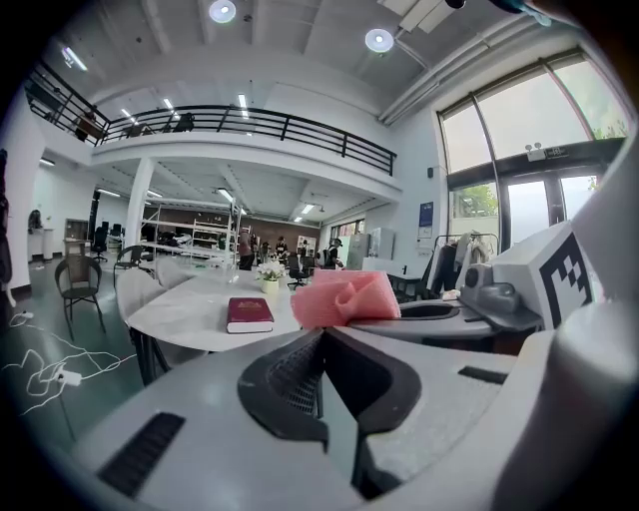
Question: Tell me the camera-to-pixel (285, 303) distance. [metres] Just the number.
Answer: 0.78

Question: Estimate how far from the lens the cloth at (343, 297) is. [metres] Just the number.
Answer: 0.12

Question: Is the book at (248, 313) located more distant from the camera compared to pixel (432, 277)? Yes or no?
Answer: no

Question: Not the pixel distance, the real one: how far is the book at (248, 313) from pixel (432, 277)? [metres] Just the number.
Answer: 2.41

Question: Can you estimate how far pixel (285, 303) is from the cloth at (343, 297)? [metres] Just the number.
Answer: 0.73

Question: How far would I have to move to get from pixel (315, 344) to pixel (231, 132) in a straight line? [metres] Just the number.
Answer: 3.69

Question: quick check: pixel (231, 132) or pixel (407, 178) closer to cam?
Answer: pixel (231, 132)

